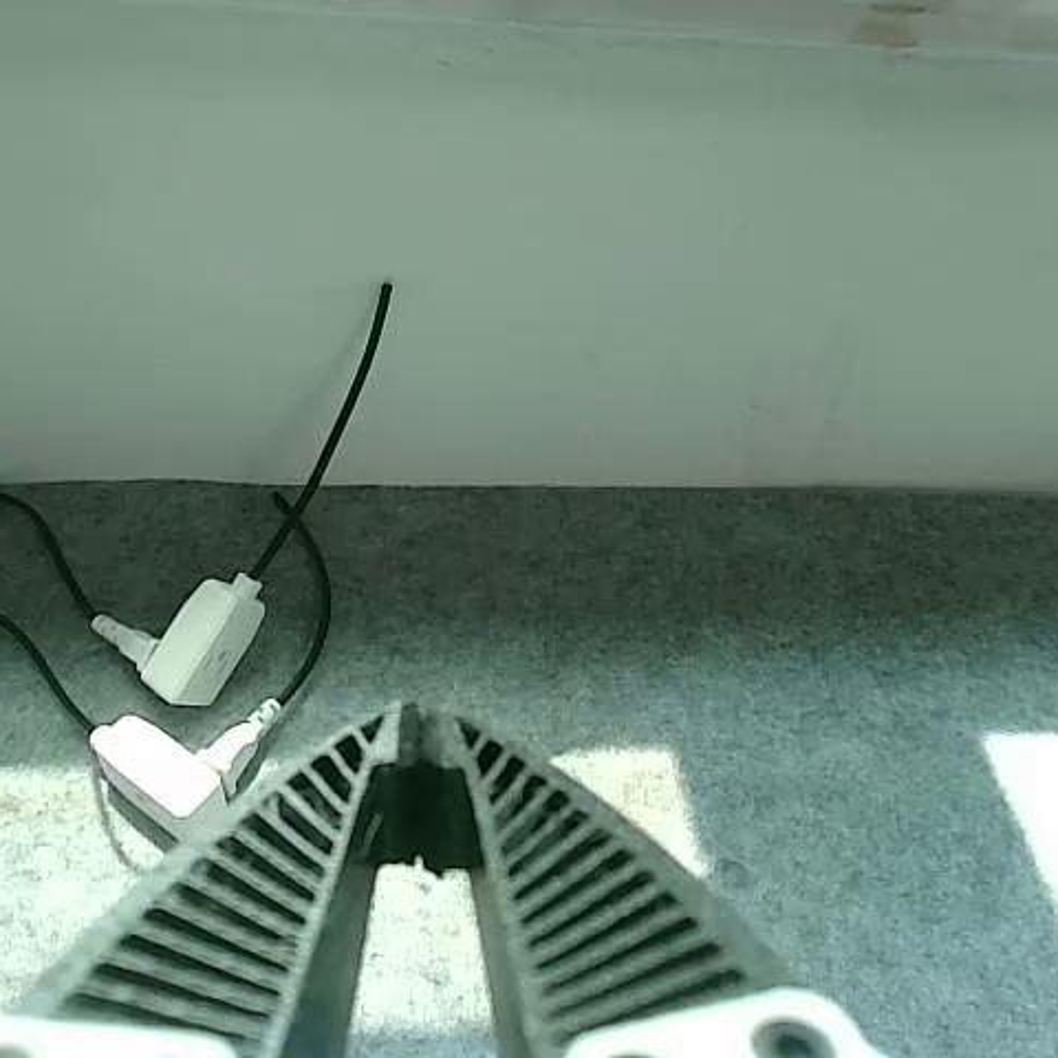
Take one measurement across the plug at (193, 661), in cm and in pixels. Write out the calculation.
Real span ≈ 4.1 cm
Edge pixels: (178, 613), (208, 705)
Span in the image = √((208 - 178)² + (705 - 613)²) = 97 px
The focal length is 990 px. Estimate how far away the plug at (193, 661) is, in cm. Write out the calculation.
Depth = focal length · real span / span in the image = 990 · 4.1 / 97 = 41.8 cm
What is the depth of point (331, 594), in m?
0.453
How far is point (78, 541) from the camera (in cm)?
45.7
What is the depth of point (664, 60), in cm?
33.7
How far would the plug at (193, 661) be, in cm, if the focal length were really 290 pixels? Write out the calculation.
Depth = focal length · real span / span in the image = 290 · 4.1 / 97 = 12.3 cm
